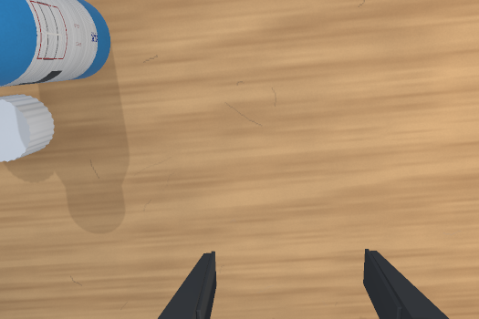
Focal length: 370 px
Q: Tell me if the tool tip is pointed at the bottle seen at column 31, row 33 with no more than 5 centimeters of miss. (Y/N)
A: N.
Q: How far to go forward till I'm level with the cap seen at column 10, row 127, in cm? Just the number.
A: 8.4
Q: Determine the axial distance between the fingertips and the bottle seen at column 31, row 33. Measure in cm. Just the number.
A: 3.6
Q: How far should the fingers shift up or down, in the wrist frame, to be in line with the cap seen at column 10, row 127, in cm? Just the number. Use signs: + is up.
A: +3.1
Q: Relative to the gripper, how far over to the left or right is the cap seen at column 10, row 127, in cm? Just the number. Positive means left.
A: +14.0
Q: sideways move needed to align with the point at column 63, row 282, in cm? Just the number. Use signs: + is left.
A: +13.6
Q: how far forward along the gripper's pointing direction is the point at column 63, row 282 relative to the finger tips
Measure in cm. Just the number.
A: 10.6
